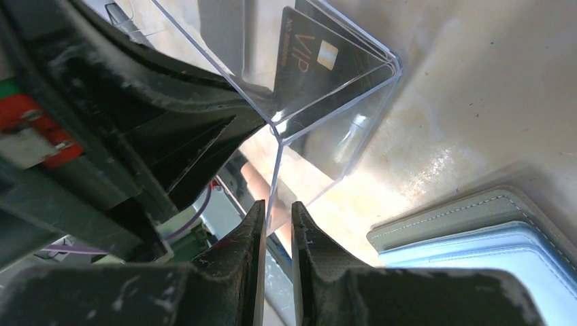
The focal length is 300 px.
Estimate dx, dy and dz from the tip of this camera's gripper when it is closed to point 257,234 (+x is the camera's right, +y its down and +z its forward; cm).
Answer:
(-0.6, 0.3, -5.1)

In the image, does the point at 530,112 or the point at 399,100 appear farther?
the point at 399,100

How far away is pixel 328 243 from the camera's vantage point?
0.090 meters

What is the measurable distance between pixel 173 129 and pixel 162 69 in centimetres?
2.2

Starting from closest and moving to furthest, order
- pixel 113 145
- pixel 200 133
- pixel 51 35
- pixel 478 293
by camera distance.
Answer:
1. pixel 478 293
2. pixel 51 35
3. pixel 113 145
4. pixel 200 133

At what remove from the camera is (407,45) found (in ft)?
0.352

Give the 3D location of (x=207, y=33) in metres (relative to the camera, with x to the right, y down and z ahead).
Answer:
(-0.064, -0.104, 0.231)

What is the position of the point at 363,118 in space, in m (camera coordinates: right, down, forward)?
(0.035, -0.022, 0.140)

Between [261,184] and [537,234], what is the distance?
0.239 meters

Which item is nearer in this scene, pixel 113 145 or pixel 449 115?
pixel 113 145

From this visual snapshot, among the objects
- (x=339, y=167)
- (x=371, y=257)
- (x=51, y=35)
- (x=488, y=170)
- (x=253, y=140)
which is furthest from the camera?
(x=253, y=140)

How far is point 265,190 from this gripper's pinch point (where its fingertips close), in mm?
158

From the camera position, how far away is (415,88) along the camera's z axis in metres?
0.113

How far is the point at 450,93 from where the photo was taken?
0.103 m

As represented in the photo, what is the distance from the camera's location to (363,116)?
0.457ft

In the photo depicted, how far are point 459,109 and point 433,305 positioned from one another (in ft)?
0.304

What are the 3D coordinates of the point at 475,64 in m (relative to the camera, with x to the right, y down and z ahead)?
(0.059, -0.032, 0.092)

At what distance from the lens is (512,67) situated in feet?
0.278

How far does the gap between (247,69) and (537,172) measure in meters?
0.172

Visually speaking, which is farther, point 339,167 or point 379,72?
point 339,167

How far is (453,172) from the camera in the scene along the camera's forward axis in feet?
0.388

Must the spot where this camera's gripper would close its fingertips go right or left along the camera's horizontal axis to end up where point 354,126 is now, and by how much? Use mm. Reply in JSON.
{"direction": "right", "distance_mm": 37}

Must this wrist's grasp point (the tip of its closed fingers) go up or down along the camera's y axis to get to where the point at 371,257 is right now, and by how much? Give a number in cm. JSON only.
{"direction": "down", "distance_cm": 4.5}

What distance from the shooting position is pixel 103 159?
0.247ft

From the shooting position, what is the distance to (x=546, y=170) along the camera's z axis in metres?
0.091

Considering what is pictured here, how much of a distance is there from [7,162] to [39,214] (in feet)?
0.055
